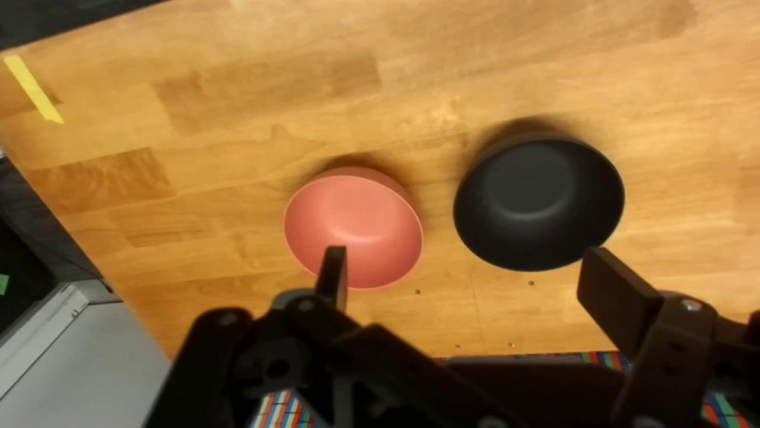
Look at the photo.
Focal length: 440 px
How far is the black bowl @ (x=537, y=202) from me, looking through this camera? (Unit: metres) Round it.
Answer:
0.52 metres
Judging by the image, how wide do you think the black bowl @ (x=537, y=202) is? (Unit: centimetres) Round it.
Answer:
17 centimetres
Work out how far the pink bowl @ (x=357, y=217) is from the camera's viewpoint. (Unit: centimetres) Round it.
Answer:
58 centimetres
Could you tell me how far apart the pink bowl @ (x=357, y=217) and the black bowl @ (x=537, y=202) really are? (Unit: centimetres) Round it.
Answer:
23 centimetres
